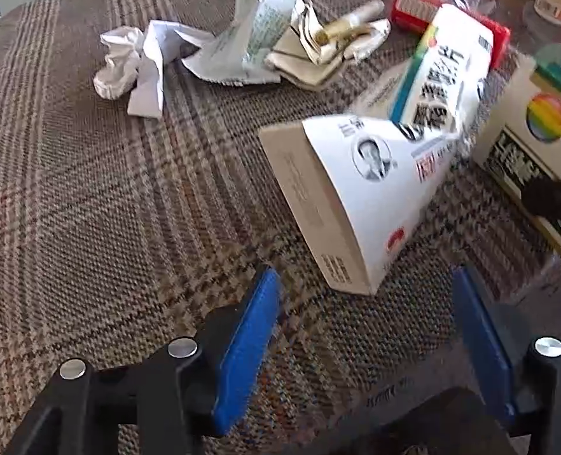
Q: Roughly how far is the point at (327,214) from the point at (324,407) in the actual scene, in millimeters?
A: approx. 74 millimeters
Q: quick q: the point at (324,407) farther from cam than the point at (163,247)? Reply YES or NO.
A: NO
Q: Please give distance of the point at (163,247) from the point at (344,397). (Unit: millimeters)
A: approx. 103 millimeters
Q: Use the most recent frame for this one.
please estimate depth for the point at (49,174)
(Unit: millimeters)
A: approx. 211 millimeters
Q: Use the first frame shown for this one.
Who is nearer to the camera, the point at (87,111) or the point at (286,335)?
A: the point at (286,335)
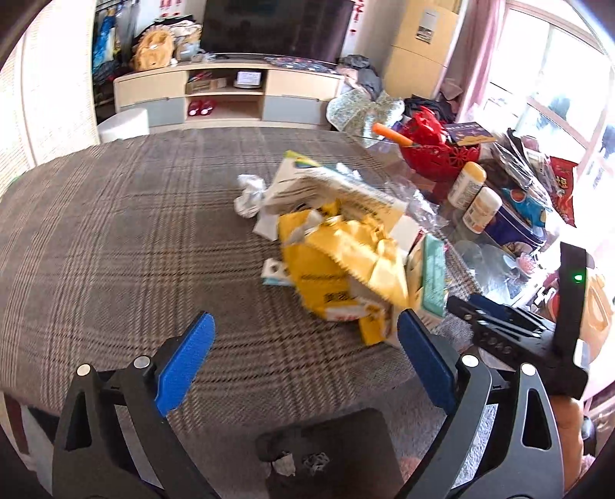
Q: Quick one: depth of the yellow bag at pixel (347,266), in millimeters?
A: approx. 155 millimeters
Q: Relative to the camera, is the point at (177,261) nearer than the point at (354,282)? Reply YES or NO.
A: NO
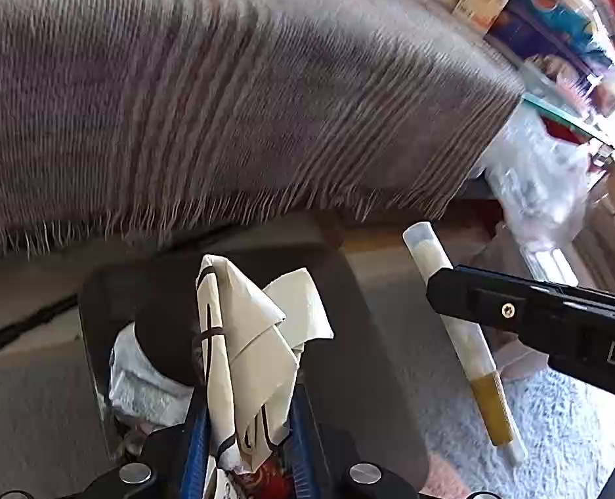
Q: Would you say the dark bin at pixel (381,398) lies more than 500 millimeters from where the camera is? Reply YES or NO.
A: NO
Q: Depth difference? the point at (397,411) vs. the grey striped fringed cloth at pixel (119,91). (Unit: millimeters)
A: approx. 100 millimeters
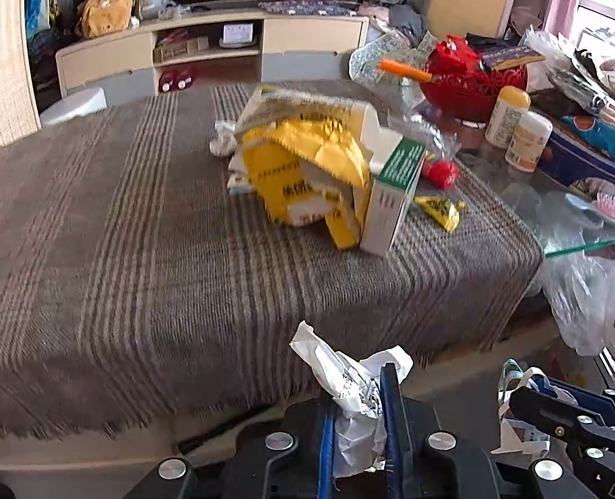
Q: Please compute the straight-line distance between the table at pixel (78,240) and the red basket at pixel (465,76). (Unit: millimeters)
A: approx. 563 millimeters
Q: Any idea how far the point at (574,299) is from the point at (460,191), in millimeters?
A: approx. 235 millimeters
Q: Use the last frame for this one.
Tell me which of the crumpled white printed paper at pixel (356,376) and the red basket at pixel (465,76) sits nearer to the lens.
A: the crumpled white printed paper
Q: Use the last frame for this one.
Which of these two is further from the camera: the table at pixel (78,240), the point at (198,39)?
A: the point at (198,39)
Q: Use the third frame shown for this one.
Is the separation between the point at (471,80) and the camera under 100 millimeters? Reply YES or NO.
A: NO
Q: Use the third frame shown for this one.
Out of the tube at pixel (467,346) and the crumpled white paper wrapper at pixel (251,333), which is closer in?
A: the crumpled white paper wrapper
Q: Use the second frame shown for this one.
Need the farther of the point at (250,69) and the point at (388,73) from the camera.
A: the point at (388,73)
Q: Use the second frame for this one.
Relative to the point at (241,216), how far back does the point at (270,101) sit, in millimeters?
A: approx. 984 millimeters
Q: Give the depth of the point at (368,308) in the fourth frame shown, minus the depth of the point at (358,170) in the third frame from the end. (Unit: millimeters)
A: -160 millimeters
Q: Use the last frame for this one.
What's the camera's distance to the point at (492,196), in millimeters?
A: approx. 348 millimeters
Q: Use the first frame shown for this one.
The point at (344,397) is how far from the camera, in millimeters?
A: approx. 141 millimeters
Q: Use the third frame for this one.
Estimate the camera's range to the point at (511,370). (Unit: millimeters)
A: approx. 602 millimeters
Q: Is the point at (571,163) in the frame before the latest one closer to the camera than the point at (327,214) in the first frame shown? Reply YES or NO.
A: NO
